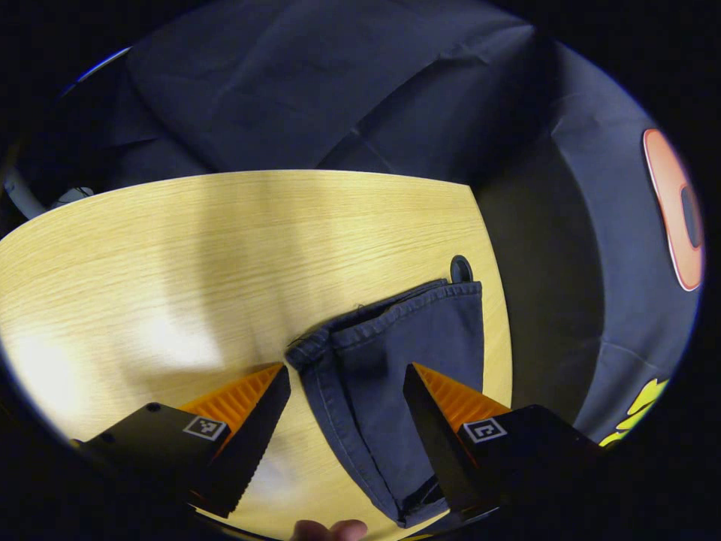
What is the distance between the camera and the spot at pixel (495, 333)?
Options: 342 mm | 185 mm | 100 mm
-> 342 mm
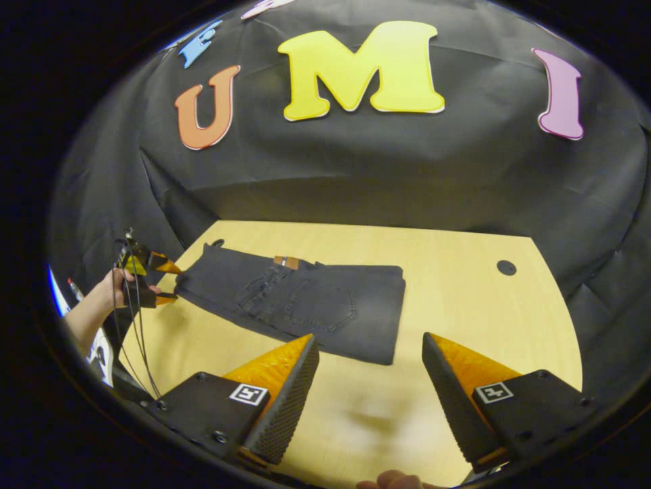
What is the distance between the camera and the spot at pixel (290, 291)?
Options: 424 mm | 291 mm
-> 424 mm
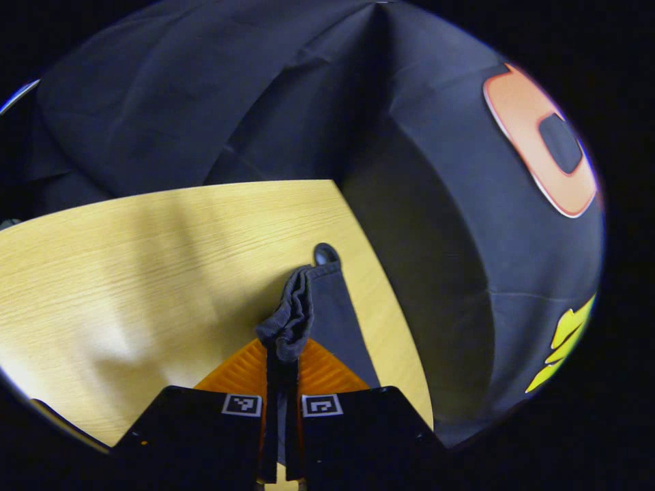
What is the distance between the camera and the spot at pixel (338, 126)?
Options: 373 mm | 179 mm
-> 373 mm
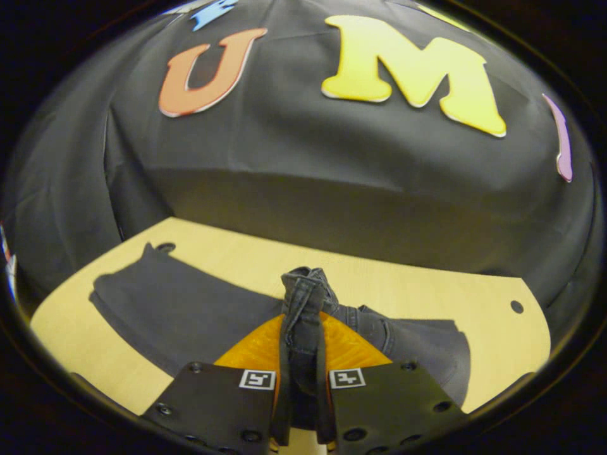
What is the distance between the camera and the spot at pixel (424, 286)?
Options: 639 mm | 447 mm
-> 447 mm
